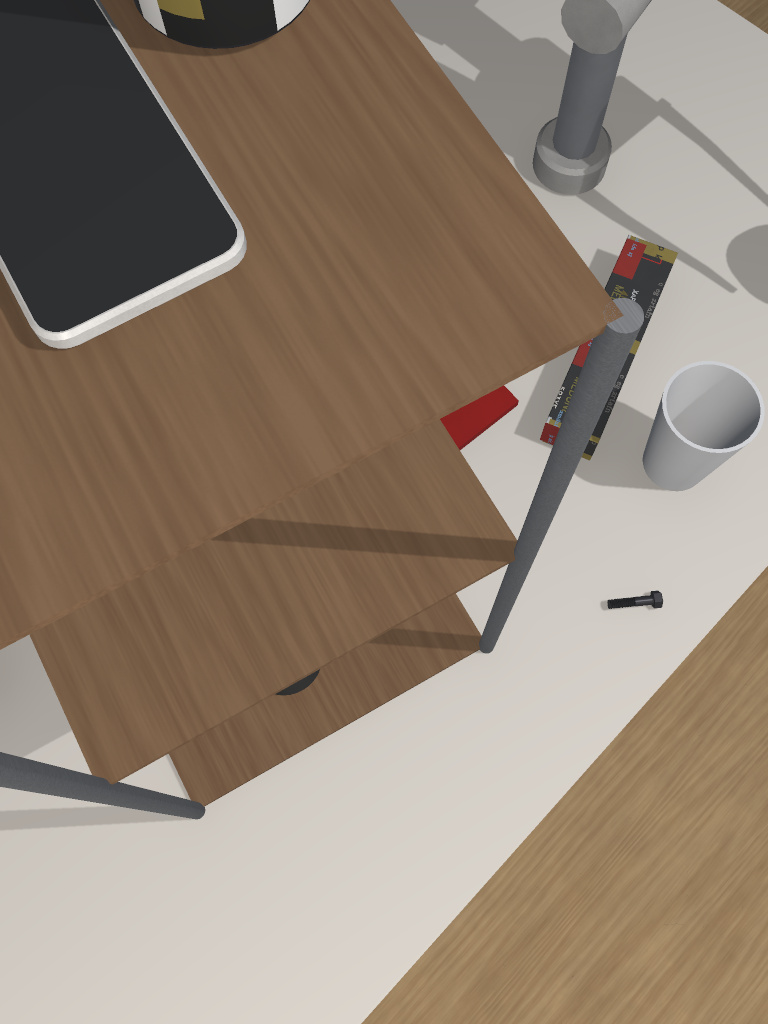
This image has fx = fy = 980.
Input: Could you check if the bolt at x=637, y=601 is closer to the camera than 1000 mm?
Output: yep
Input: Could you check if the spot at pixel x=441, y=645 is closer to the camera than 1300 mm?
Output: yep
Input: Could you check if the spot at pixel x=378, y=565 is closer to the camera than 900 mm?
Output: yep
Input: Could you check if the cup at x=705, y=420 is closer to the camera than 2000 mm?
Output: yep
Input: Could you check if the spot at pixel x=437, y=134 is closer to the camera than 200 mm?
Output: nope
